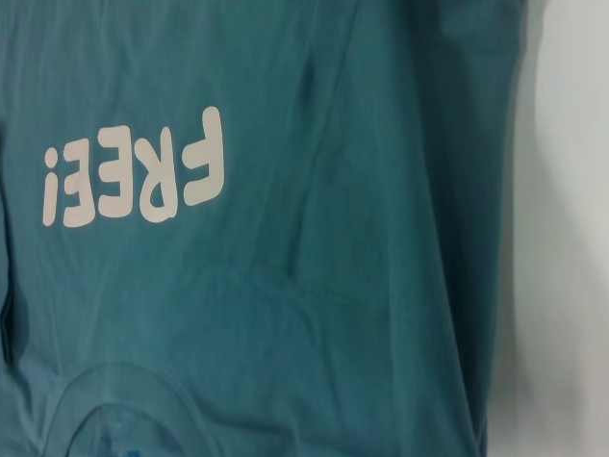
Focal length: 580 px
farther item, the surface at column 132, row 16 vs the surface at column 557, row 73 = The surface at column 132, row 16
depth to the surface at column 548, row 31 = 216 mm
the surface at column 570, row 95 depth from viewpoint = 212 mm
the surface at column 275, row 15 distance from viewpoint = 273 mm
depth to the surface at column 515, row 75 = 224 mm
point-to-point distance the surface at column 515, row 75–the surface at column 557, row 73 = 15 mm
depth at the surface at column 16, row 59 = 425 mm
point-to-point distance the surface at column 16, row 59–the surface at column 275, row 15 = 246 mm
